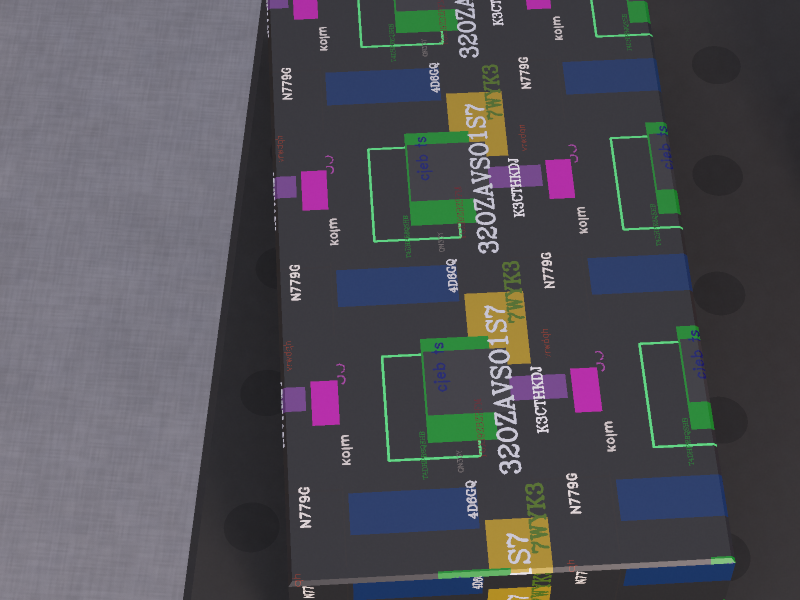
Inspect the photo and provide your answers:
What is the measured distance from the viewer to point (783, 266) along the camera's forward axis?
0.531 m

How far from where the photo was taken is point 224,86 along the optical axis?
1557mm

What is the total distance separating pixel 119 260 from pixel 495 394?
1034 millimetres

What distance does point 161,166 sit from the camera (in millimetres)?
1519

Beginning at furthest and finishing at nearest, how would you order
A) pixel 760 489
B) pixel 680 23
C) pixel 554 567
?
pixel 680 23 → pixel 760 489 → pixel 554 567

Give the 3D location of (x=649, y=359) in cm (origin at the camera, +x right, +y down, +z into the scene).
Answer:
(5.2, 1.2, 47.0)

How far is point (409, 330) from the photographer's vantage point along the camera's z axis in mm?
473

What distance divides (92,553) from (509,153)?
0.907 meters

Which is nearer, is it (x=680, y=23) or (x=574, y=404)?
(x=574, y=404)

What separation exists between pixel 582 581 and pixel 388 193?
3.90 inches

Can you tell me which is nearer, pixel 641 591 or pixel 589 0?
pixel 641 591

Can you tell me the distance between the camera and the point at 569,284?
0.480 m

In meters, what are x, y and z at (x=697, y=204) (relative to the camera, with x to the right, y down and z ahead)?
(0.071, -0.023, 0.541)

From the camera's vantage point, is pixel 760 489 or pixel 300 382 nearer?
pixel 300 382

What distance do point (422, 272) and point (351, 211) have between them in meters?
0.022

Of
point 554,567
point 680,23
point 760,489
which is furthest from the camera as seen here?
point 680,23

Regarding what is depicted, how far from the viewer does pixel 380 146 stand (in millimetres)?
500

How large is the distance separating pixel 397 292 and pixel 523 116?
0.180 ft

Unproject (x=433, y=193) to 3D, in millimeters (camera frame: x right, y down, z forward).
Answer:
(7, -23, 493)

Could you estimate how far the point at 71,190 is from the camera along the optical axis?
4.948 feet

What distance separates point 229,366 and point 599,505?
0.105 meters

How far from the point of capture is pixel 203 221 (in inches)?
58.85

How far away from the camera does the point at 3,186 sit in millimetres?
1510
